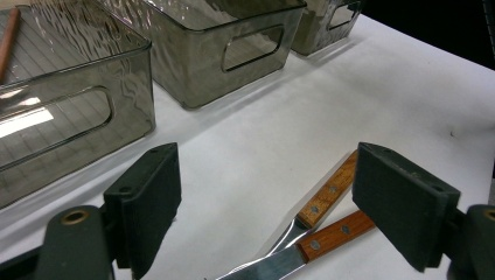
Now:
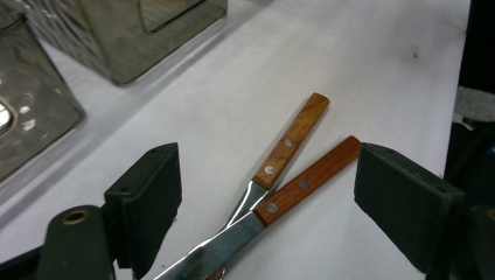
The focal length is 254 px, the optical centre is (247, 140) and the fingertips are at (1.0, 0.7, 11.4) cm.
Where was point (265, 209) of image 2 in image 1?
[308, 245]
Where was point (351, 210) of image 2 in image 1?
[386, 266]
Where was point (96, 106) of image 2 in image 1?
[164, 122]
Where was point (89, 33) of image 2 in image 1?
[179, 63]
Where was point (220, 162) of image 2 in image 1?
[266, 194]
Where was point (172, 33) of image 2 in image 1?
[240, 74]
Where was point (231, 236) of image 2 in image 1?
[273, 263]
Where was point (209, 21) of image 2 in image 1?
[269, 70]
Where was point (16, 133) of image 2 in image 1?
[101, 132]
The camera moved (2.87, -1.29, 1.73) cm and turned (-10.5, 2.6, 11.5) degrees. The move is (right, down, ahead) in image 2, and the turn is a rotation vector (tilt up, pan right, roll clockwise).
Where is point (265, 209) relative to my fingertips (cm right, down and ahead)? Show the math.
Match in image 1: (308, 245)
Lens distortion: small
Without the rotation = (308, 245) rotated by (10.5, -2.6, -11.5) degrees = (307, 181)
Parallax in x = 307 - 265 = 42 px
Pixels from centre = 307 - 247 = 60 px
Depth = (focal length × move right - pixels from centre × move ahead) / parallax = (254 × 2.87 - 60 × 1.73) / 42 = (728.98 - 103.8) / 42 = 625.18 / 42 = 14.9 cm
Right of the camera = (x - centre x) × depth / focal length = (265 - 247) × 14.9 / 254 = 1.1 cm
Down from the camera = (y - centre y) × depth / focal length = (209 - 140) × 14.9 / 254 = 4.0 cm
Offset = (right, down, depth) - fingertips = (1.1, 4.0, 14.9) - (1.0, 0.7, 11.4) = (0.1, 3.3, 3.5) cm
Would the fingertips close on that exact spot? no
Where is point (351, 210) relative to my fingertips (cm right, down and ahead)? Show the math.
Match in image 1: (386, 266)
Lens distortion: small
Without the rotation = (386, 266) rotated by (10.5, -2.6, -11.5) degrees = (380, 184)
Parallax in x = 380 - 351 = 29 px
Pixels from centre = 380 - 247 = 133 px
Depth = (focal length × move right - pixels from centre × move ahead) / parallax = (254 × 2.87 - 133 × 1.73) / 29 = (728.98 - 230.09) / 29 = 498.89 / 29 = 17.2 cm
Right of the camera = (x - centre x) × depth / focal length = (351 - 247) × 17.2 / 254 = 7.0 cm
Down from the camera = (y - centre y) × depth / focal length = (210 - 140) × 17.2 / 254 = 4.7 cm
Offset = (right, down, depth) - fingertips = (7.0, 4.7, 17.2) - (1.0, 0.7, 11.4) = (6.0, 4.0, 5.8) cm
Would the fingertips close on that exact spot? no
